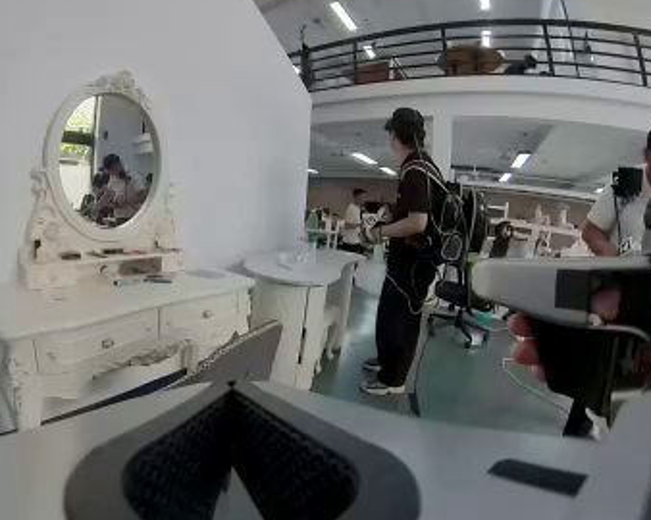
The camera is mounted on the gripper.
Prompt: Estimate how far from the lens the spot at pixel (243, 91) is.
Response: 154.7 centimeters, roughly.

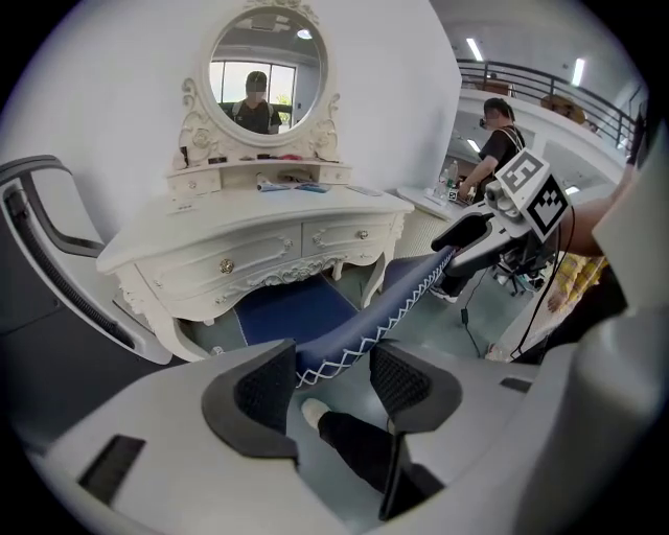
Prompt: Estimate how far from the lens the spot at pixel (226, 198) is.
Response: 37.6 centimeters, roughly.

